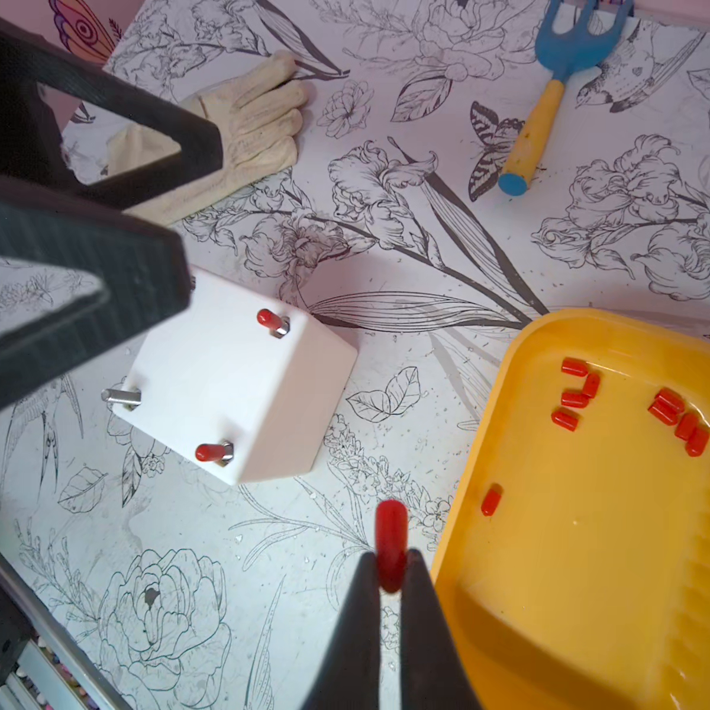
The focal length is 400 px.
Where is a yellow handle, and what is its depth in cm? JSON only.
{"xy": [526, 151], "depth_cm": 33.2}
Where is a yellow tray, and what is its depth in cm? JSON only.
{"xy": [609, 590], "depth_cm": 27.4}
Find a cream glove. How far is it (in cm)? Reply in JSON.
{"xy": [254, 114], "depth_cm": 42.7}
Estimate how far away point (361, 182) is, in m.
0.39
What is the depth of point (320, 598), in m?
0.32
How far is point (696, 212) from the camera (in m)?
0.32
